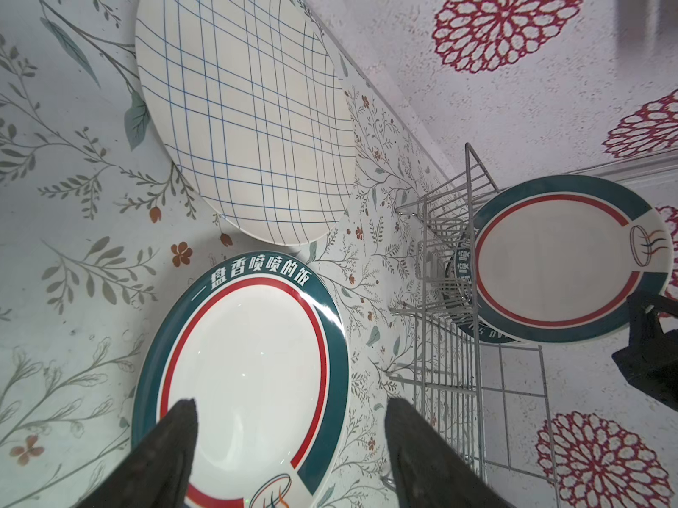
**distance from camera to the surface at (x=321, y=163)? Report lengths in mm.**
319mm

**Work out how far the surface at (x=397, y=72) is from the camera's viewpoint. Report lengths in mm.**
479mm

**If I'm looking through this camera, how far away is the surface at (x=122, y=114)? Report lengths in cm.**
16.7cm

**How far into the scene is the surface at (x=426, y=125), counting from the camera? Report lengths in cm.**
59.6cm

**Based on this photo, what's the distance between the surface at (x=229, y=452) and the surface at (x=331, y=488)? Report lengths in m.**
0.135m

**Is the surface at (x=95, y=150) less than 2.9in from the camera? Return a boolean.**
false

